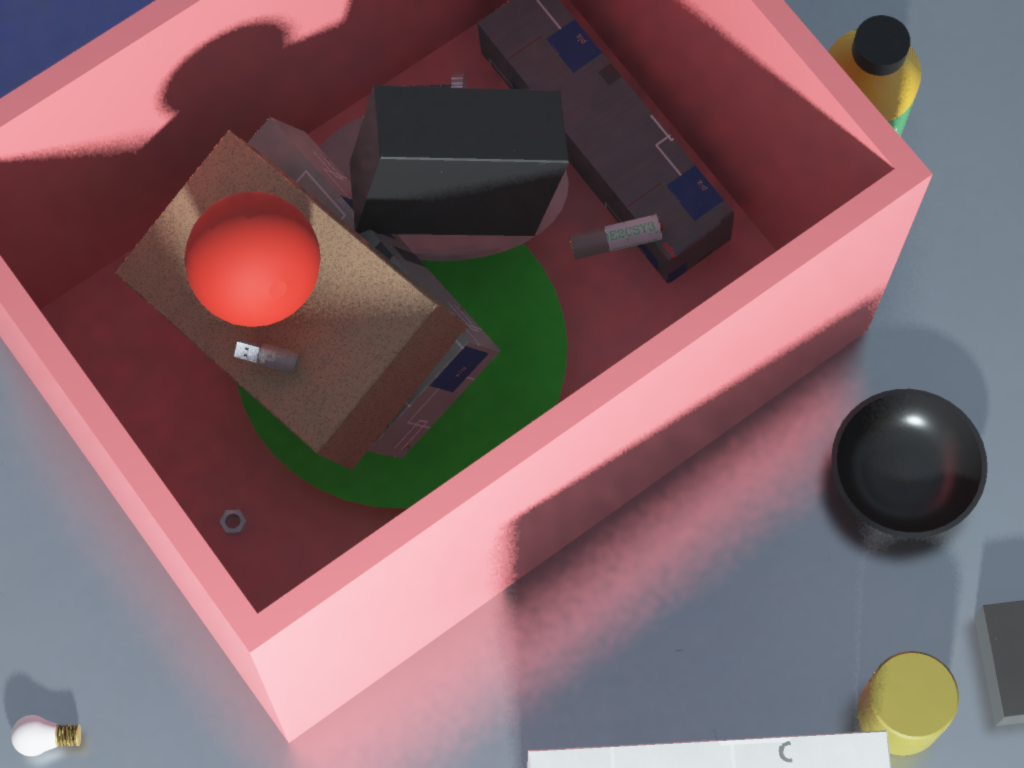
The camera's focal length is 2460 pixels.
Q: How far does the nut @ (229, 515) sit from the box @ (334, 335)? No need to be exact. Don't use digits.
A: Seventeen centimetres.
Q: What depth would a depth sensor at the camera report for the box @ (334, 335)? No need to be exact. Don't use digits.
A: One hundred twenty-three centimetres.
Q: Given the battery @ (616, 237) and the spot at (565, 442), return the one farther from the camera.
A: The battery @ (616, 237).
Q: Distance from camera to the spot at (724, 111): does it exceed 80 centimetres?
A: Yes.
